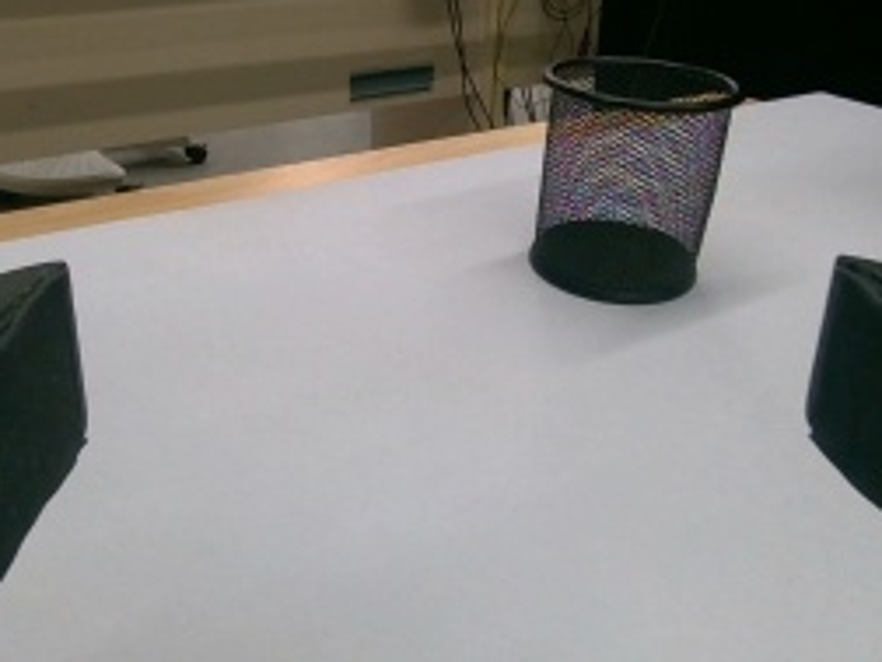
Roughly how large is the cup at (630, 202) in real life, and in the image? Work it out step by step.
True span: about 12.5 cm
Endpoints: (621, 303), (644, 62)
Apparent span = sqrt((644 - 621)^2 + (303 - 62)^2) = 242 px
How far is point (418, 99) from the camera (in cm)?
175.1
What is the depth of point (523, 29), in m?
1.792
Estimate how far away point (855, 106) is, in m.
0.667
